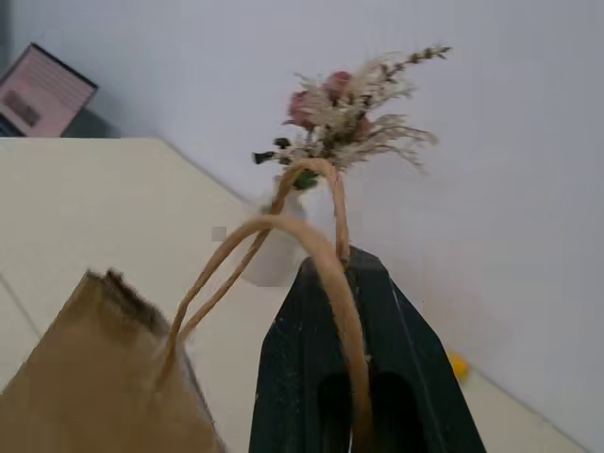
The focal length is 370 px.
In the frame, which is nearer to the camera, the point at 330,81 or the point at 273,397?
the point at 273,397

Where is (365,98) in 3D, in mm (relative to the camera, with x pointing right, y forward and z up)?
(77, 411, 141)

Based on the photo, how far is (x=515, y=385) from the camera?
0.551 meters

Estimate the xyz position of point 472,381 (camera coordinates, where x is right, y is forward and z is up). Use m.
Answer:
(0.258, 0.538, -0.228)

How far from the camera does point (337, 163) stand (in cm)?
44.3

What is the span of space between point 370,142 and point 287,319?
385 millimetres

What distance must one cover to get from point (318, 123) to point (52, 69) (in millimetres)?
1006

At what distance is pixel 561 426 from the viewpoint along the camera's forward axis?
1.713ft

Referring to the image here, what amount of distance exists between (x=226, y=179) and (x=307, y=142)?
0.428m

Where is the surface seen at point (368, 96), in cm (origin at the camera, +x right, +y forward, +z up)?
(8.0, 41.0, 14.2)

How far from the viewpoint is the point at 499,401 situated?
0.522 m

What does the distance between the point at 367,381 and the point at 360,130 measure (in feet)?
1.275

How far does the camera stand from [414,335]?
6.6cm

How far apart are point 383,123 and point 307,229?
1.223 feet

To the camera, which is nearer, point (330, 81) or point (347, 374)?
point (347, 374)

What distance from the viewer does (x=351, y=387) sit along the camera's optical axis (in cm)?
6.1

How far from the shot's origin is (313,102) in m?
0.415

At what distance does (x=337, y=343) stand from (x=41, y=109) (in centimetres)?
125.9

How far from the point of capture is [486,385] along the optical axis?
1.779 ft

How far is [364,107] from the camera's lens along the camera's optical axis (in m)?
0.412
